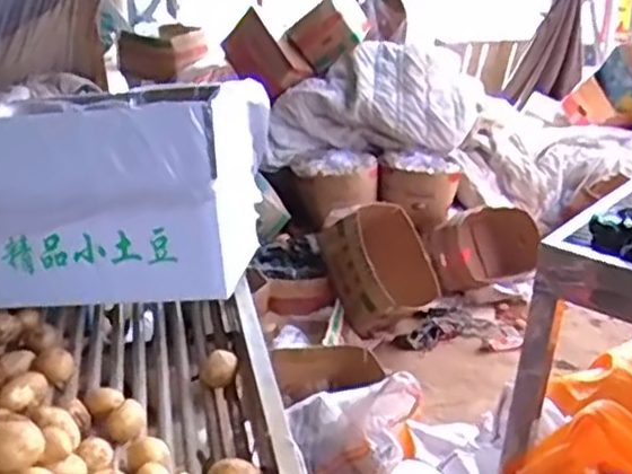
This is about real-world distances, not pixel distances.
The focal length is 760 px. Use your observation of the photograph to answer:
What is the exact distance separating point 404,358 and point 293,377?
0.484 metres

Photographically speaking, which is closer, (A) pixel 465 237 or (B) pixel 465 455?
(B) pixel 465 455

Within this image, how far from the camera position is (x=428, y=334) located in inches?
100.83

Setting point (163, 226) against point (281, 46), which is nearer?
point (163, 226)

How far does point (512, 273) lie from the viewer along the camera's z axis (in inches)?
105.09

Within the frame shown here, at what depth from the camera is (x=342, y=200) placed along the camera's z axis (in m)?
2.755

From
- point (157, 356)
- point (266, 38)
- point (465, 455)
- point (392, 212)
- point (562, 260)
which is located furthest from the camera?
point (266, 38)

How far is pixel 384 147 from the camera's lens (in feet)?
9.272

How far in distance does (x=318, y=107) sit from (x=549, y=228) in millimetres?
962

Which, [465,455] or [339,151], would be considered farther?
[339,151]

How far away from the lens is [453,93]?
8.707 ft

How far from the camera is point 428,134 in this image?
2716mm

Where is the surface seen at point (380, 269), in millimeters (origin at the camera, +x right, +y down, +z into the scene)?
(222, 110, 2581)

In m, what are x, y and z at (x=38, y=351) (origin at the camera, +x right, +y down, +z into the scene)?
(-0.384, 0.159, 1.055)

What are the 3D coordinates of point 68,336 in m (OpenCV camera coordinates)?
(-0.369, 0.149, 1.133)

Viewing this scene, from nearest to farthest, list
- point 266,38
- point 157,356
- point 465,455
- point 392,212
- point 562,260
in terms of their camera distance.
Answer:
1. point 157,356
2. point 562,260
3. point 465,455
4. point 392,212
5. point 266,38

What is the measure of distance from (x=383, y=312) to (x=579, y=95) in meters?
1.042

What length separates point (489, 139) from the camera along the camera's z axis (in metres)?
2.696

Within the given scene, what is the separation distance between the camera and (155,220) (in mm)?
1058

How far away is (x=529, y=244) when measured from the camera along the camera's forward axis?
2.614 meters

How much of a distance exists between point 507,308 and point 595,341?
0.379m

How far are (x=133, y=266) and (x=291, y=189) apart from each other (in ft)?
6.293

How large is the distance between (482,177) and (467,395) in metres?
0.816
